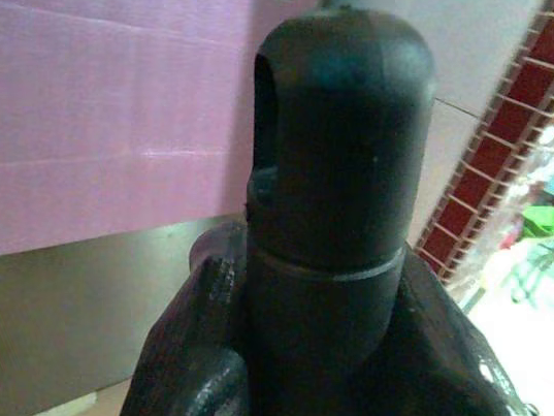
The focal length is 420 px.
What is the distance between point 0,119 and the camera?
0.45m

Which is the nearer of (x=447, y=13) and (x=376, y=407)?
(x=376, y=407)

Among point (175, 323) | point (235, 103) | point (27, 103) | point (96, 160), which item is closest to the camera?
point (175, 323)

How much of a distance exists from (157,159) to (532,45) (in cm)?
50.9

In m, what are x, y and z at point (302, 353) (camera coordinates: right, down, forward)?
(0.004, 0.022, 0.062)

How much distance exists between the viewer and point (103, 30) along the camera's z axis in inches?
18.55

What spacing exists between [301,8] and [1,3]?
39.4cm

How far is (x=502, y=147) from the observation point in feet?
1.86

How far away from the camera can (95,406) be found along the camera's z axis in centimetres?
85.0

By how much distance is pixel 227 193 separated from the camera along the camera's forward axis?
73.2cm

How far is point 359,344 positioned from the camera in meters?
0.06

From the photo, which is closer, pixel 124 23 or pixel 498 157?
pixel 124 23

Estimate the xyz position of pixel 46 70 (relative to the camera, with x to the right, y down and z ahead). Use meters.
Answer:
(-0.253, -0.150, 0.454)

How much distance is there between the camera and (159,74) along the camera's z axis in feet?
1.77

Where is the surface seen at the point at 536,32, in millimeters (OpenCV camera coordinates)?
(315, -213, 524)

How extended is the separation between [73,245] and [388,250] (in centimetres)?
61.6

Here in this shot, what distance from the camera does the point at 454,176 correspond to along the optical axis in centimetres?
62.1

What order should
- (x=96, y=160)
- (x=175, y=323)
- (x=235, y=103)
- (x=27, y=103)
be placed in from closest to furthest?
(x=175, y=323), (x=27, y=103), (x=96, y=160), (x=235, y=103)

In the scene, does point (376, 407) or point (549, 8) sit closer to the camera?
point (376, 407)

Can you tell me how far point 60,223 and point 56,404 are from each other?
41.6 cm

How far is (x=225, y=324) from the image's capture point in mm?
60

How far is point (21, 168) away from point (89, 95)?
119 mm

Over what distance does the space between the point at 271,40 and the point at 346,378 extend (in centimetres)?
5.2
